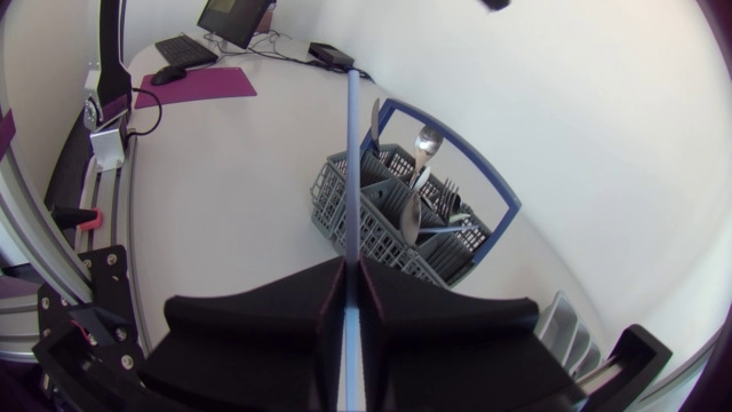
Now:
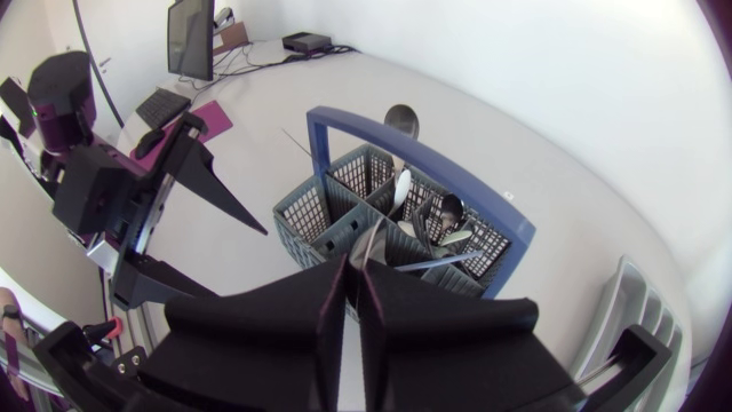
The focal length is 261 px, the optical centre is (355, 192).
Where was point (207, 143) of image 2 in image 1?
[230, 99]
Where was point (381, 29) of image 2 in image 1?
[402, 70]
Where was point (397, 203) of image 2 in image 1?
[417, 186]
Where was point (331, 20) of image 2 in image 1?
[360, 44]
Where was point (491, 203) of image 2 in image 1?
[501, 181]
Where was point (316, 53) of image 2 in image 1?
[337, 67]
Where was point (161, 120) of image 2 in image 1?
[185, 62]
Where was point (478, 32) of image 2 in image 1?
[483, 101]
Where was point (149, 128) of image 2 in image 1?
[168, 64]
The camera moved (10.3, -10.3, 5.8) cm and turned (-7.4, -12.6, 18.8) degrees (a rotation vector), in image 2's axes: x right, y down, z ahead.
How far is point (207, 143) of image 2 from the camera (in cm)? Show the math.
In image 1: (230, 99)
Lens distortion: too large to triangulate
Depth ≈ 57.5 cm
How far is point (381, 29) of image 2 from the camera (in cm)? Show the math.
In image 1: (402, 70)
Lens distortion: too large to triangulate
Depth ≈ 77.1 cm
